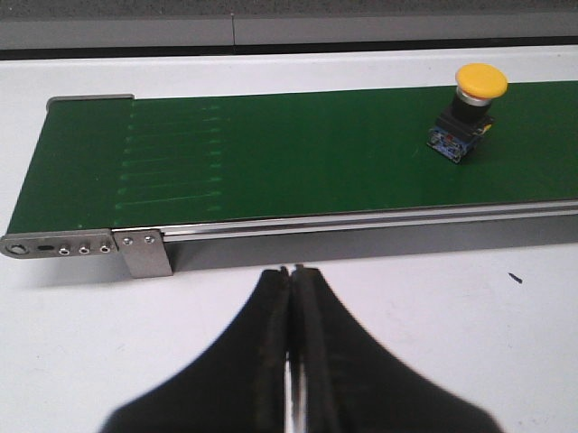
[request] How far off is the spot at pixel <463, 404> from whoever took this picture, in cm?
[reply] Approximately 6.0 centimetres.
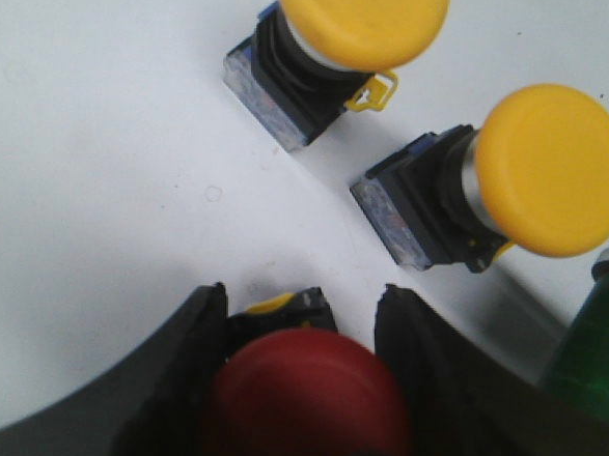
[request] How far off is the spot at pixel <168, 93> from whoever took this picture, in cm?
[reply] Approximately 16.3 centimetres.
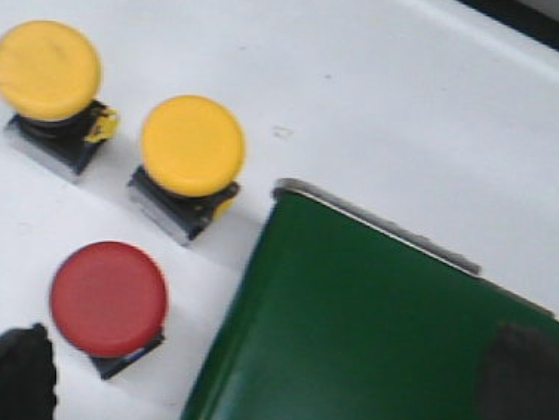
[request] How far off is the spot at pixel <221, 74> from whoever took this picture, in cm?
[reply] Approximately 35.1 centimetres.
